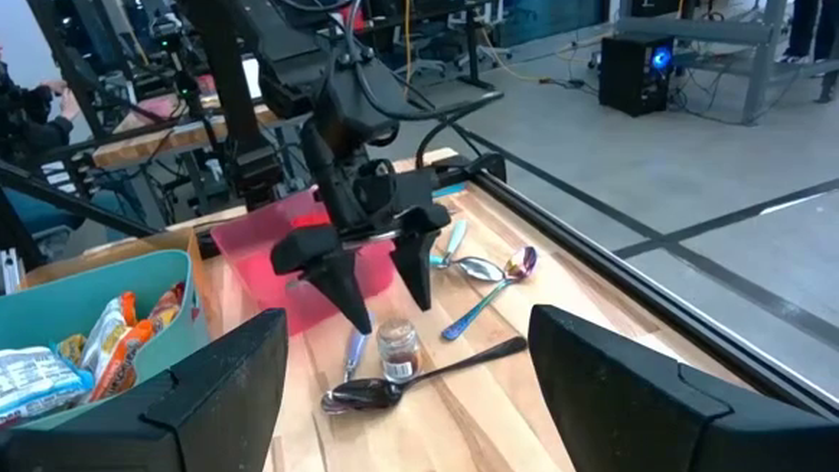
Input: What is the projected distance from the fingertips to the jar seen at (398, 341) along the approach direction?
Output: Approx. 12.2 inches
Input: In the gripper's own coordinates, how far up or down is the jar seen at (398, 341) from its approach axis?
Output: Down: 7.5 inches
